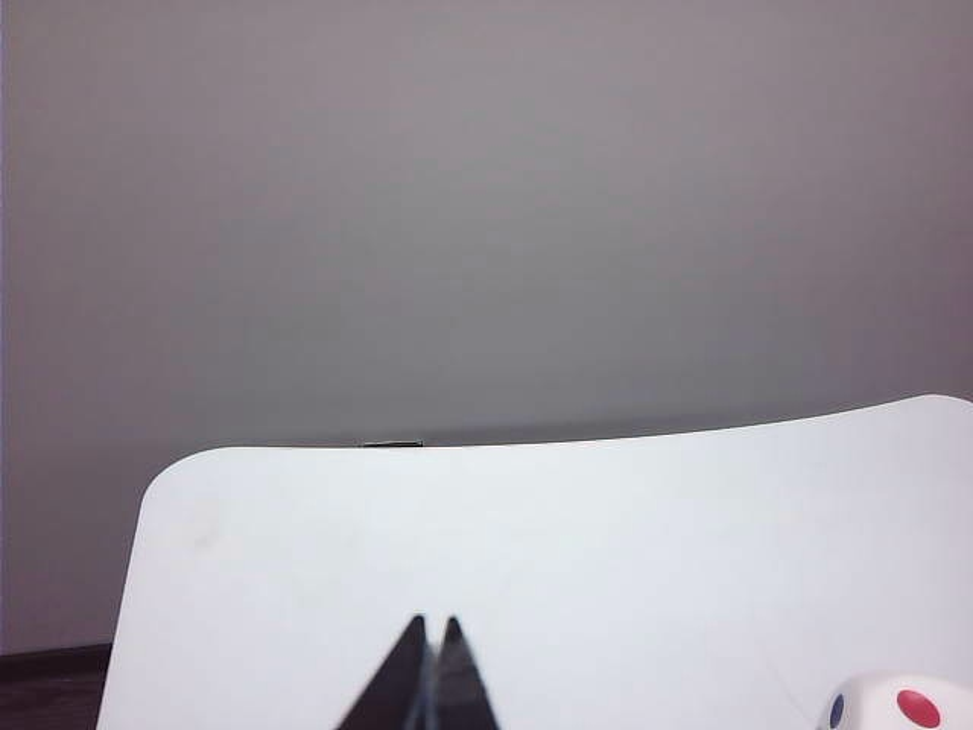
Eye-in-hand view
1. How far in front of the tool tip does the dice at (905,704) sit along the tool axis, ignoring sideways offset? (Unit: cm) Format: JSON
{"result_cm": 11.3}
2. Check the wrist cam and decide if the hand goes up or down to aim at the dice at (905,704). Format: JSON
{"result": "down"}
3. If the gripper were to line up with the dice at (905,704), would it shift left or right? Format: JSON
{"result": "right"}
